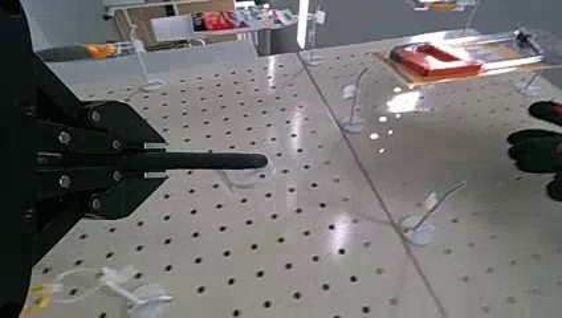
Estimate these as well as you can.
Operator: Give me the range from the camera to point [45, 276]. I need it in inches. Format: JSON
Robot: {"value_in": 10.9}
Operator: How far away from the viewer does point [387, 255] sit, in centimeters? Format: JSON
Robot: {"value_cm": 29.8}
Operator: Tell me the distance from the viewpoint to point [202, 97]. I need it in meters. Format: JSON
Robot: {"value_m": 0.457}
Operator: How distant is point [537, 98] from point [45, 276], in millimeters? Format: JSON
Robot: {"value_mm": 714}
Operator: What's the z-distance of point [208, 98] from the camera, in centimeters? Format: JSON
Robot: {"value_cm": 45.4}
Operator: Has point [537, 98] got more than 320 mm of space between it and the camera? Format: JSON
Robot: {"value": true}
